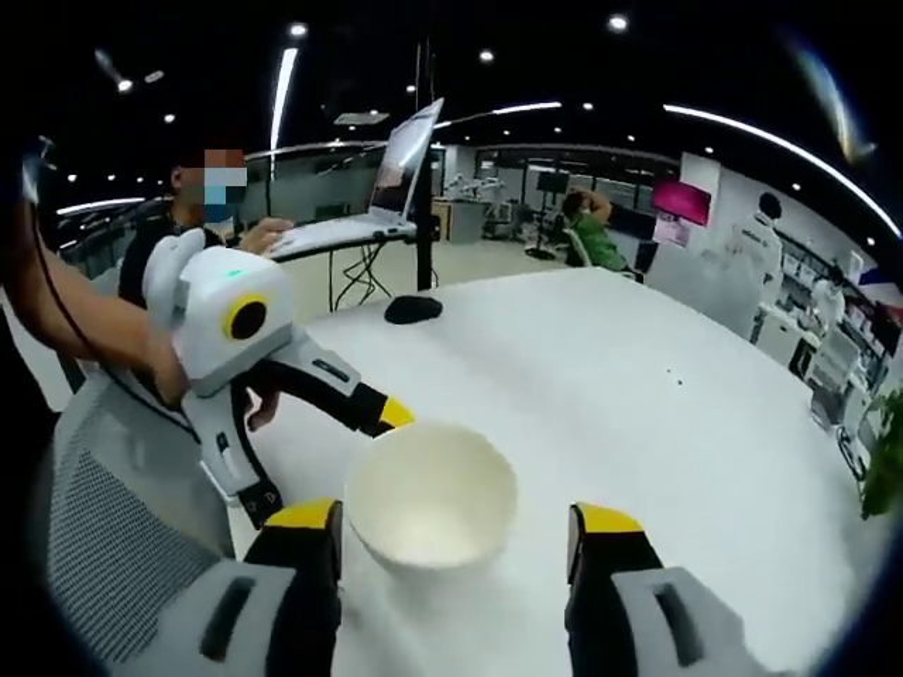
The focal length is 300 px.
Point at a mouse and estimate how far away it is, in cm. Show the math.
Pixel: (405, 309)
Opposite edges: (387, 309), (442, 309)
Apparent size = 442 - 387 = 55 px
True size ~ 9.8 cm
Distance = focal length * true size / apparent size = 300 * 9.8 / 55 = 53.5 cm
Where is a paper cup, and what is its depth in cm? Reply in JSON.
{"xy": [431, 497], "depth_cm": 12.3}
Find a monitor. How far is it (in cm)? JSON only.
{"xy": [409, 141], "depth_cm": 45.6}
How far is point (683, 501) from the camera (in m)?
0.21
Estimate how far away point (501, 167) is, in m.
4.86
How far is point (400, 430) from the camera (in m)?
0.14
